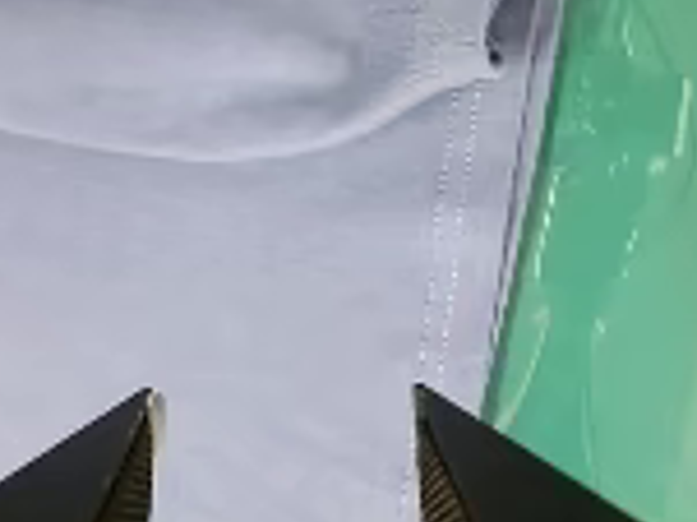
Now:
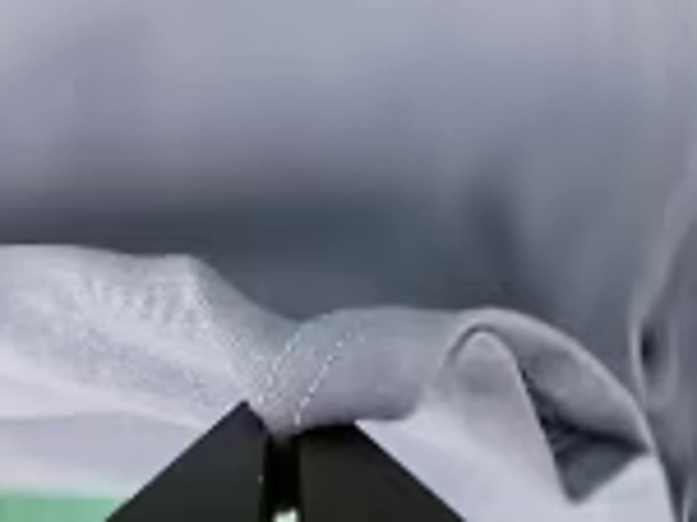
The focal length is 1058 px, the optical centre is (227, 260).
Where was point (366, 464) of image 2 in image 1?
on the gripper
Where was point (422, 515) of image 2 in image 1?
on the gripper
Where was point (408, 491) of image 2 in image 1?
on the gripper
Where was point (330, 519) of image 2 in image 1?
on the gripper
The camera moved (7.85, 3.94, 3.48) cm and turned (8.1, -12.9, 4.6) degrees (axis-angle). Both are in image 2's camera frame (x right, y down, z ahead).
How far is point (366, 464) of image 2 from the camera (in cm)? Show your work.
Same point in image 1: it moves with the camera, so can't triangulate
Depth by eye: about 13.8 cm
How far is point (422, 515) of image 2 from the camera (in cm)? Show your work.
Same point in image 1: it moves with the camera, so can't triangulate
Depth by eye: about 12.3 cm
